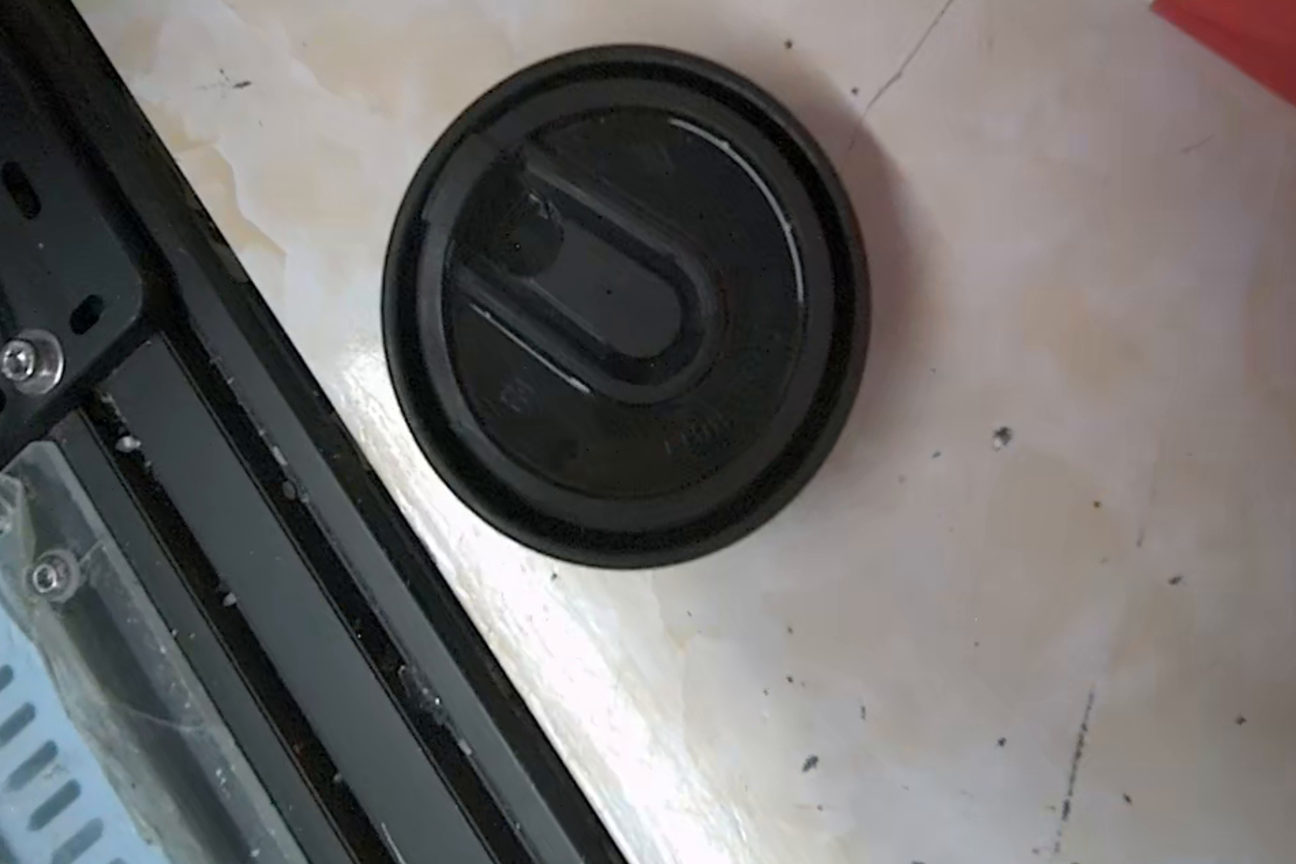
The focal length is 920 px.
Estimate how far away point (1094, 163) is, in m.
0.190
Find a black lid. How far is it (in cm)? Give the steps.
Location: (590, 385)
Endpoints: (385, 306), (865, 306)
Apparent size = 865 - 385 = 480 px
Physical size ≈ 9.4 cm
Depth = focal length × physical size / apparent size = 920 × 9.4 / 480 = 18.0 cm
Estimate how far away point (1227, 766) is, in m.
0.184
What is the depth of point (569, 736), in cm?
21.1
